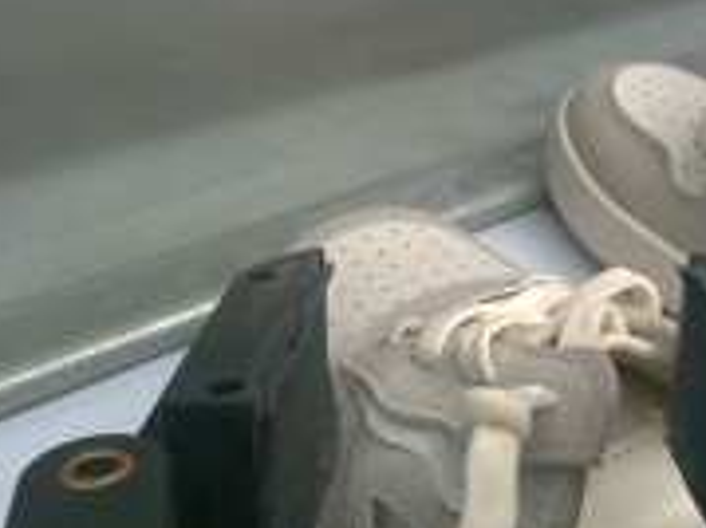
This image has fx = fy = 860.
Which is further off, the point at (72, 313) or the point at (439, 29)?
point at (439, 29)
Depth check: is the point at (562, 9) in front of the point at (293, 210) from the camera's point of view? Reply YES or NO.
NO
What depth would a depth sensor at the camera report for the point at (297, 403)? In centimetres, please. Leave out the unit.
8.6
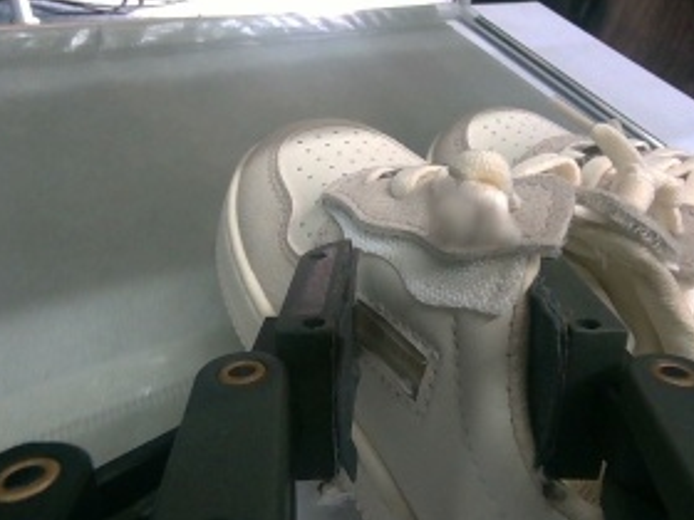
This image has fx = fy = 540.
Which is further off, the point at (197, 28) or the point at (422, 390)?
point at (197, 28)
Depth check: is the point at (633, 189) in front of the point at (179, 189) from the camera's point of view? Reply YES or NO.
YES
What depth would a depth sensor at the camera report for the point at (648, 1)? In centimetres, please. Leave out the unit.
123.9
